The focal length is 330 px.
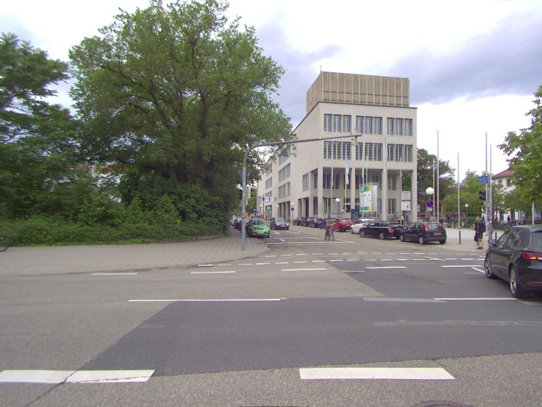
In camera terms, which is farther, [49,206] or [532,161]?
[532,161]

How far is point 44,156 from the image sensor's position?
18092mm

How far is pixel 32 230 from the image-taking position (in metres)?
16.0

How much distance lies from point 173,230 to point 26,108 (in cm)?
1245

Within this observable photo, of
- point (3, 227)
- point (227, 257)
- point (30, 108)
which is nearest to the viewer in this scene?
point (227, 257)

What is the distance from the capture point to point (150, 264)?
1135 cm

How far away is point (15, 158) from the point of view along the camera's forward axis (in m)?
17.4

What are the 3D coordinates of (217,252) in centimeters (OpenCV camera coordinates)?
(-241, 210, 1503)

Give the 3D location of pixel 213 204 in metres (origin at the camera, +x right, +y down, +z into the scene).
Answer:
(-4.41, 0.06, 25.79)

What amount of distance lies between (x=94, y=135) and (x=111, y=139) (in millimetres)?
5398

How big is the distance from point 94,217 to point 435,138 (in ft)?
100

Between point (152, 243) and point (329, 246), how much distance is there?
9.29m

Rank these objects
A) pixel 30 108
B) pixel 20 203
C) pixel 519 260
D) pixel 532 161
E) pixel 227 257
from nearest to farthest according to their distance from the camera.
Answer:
pixel 519 260 < pixel 227 257 < pixel 20 203 < pixel 532 161 < pixel 30 108

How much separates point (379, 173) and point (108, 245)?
47553 mm

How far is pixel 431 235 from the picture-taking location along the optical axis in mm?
21572

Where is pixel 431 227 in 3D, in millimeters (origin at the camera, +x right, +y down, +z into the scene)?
(10510, 1514, 21665)

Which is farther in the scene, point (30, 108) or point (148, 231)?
point (30, 108)

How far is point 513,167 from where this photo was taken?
1966 centimetres

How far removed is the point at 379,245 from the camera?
1883cm

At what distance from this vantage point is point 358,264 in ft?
36.3

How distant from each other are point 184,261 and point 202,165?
50.4 ft

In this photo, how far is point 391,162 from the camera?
5495 cm

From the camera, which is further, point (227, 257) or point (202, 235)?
point (202, 235)
